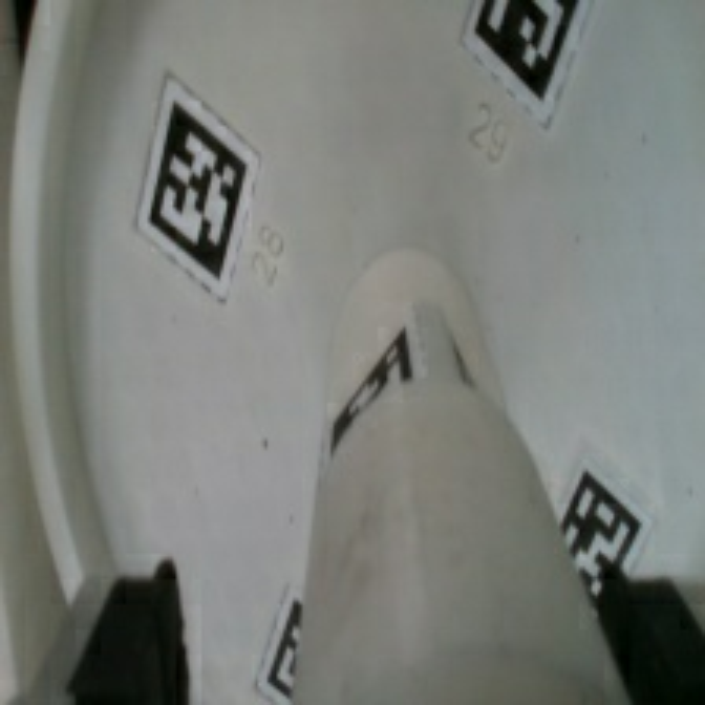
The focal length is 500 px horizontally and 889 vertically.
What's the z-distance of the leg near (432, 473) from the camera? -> That's 6.5 cm.
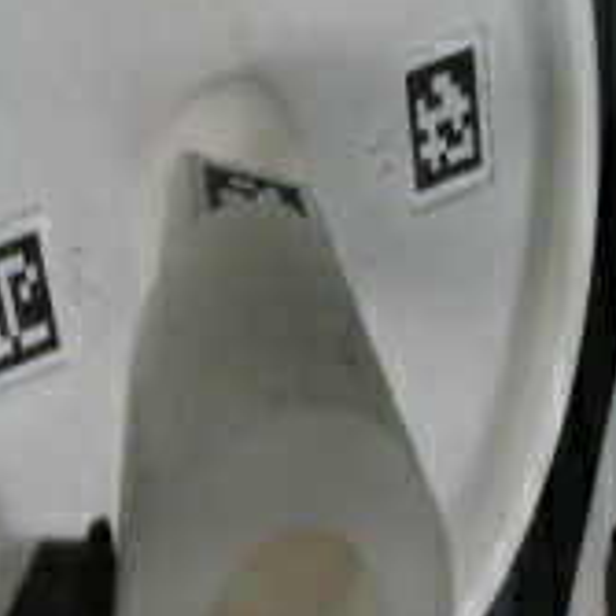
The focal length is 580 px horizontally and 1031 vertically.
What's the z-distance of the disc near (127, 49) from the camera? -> That's 15.5 cm.
